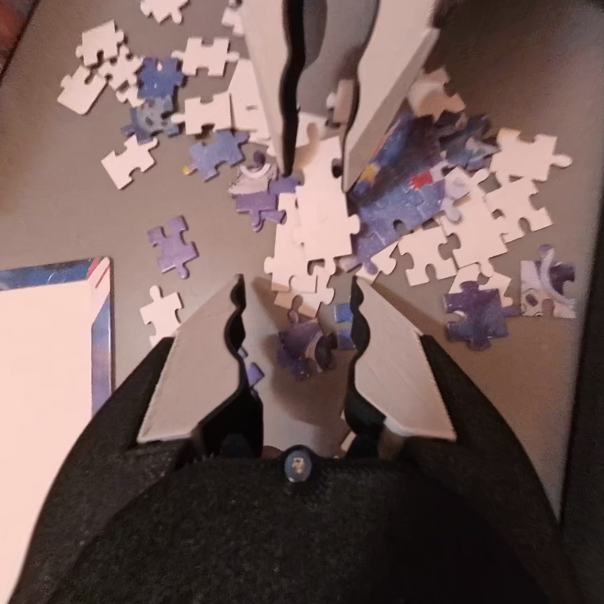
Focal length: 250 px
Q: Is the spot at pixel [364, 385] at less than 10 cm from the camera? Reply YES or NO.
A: YES.
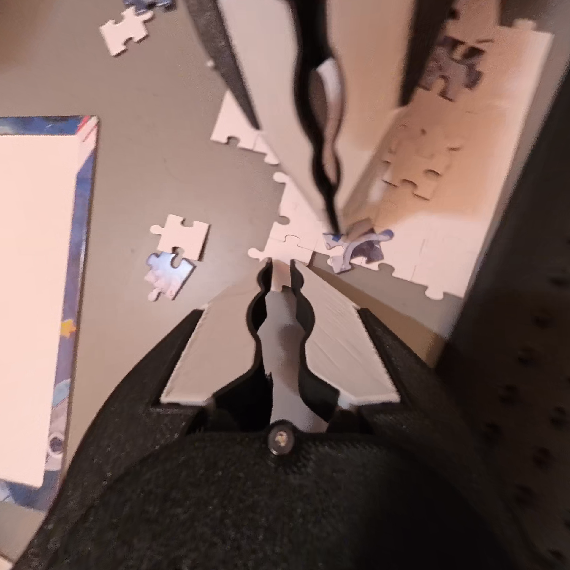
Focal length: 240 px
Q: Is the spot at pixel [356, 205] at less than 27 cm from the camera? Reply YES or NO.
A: YES.
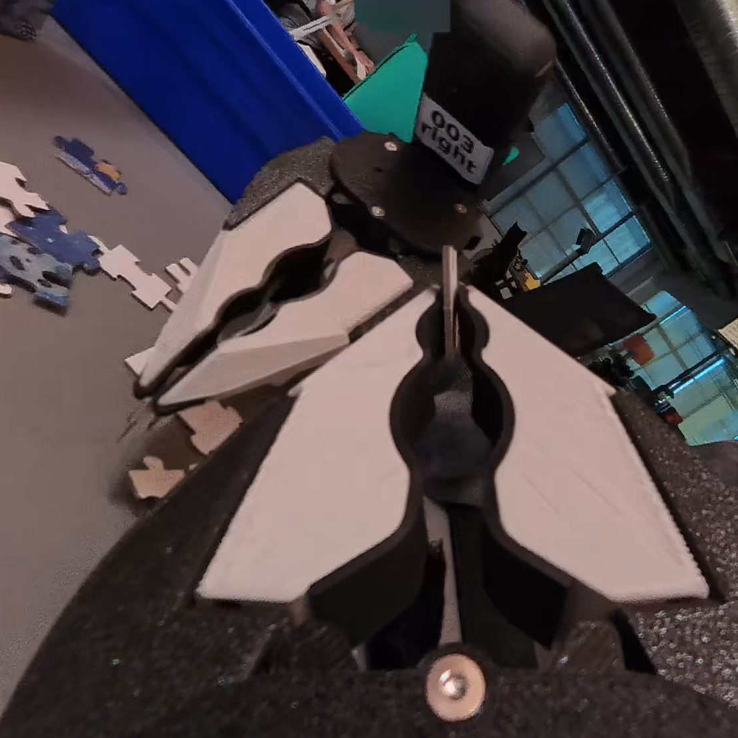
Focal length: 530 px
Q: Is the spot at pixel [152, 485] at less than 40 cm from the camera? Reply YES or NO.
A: YES.
